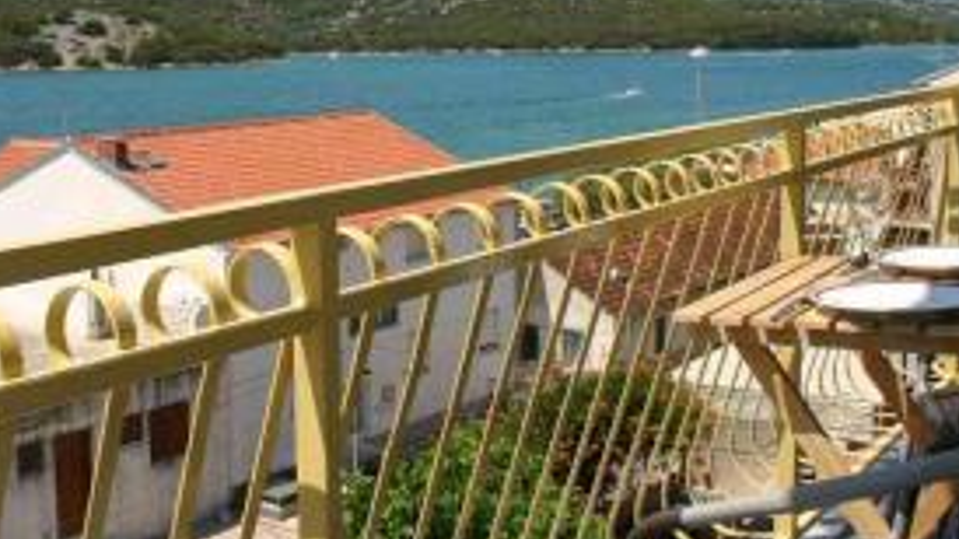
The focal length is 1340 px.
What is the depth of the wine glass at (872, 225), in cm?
355.3
